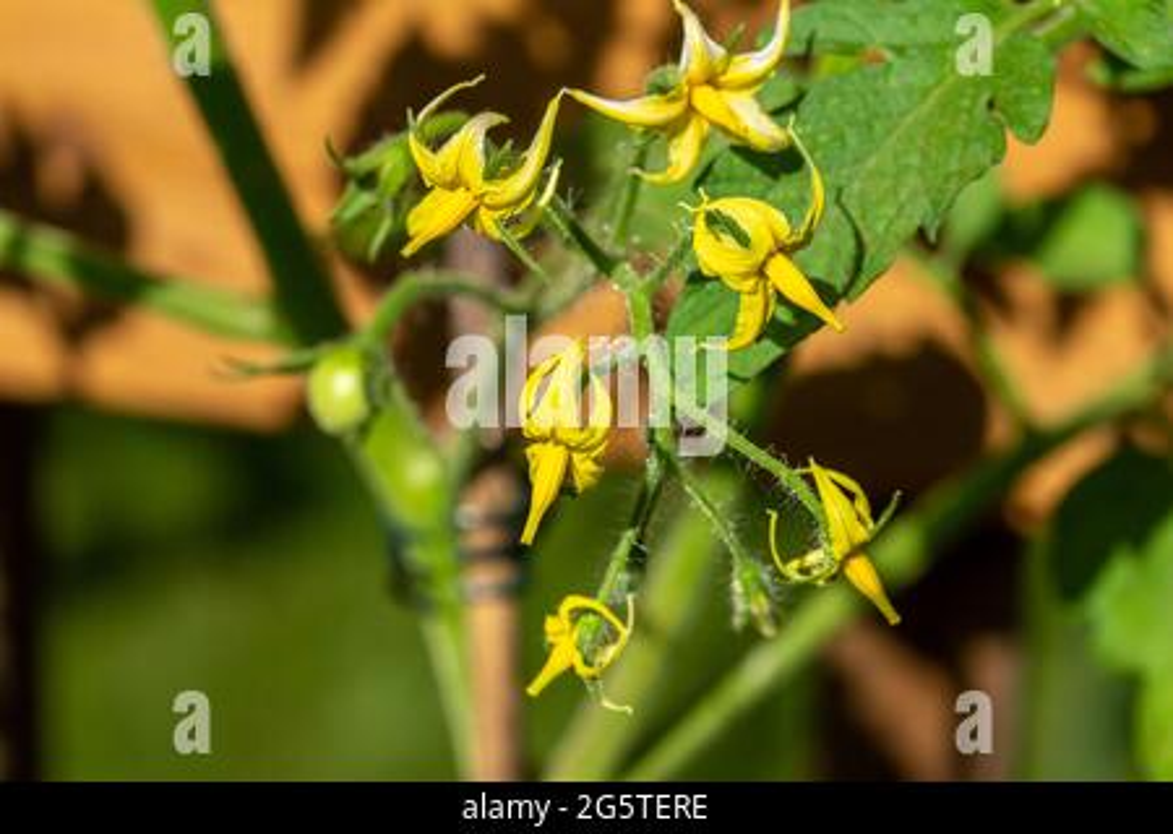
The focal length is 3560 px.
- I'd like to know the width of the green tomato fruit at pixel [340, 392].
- ~0.9 centimetres.
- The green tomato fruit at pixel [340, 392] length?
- ~1.2 centimetres.
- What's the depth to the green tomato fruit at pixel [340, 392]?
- ~50.3 centimetres.
